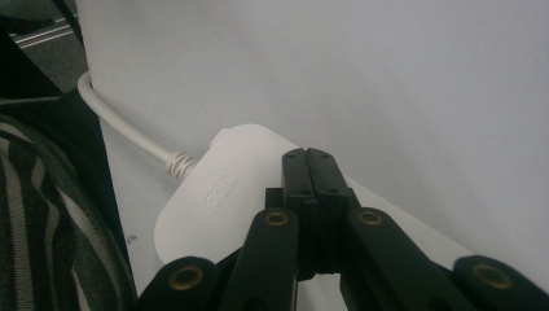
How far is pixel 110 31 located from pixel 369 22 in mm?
169

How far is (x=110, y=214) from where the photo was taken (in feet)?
0.635

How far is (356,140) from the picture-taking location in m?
0.156

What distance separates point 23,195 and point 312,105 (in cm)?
18.4

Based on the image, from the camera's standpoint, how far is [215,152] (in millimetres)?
121

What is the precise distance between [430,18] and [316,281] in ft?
0.602

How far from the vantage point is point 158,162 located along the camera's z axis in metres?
0.153

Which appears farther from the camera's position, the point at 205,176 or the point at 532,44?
the point at 532,44

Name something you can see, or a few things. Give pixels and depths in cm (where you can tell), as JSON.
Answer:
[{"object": "cable", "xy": [119, 122]}, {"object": "power strip", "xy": [220, 197], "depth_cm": 11.5}]

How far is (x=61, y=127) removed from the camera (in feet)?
0.810

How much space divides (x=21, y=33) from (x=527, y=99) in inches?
56.73

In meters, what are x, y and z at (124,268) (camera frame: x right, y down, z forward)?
(-0.095, 0.072, 0.178)

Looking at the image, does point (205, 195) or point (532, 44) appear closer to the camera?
point (205, 195)

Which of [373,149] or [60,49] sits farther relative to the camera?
[60,49]

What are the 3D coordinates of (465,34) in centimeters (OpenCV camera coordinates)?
(12.2, -7.7, 17.9)

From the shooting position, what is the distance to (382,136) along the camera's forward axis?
6.14 inches

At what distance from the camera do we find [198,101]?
0.542 ft

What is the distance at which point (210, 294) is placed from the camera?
0.051 meters
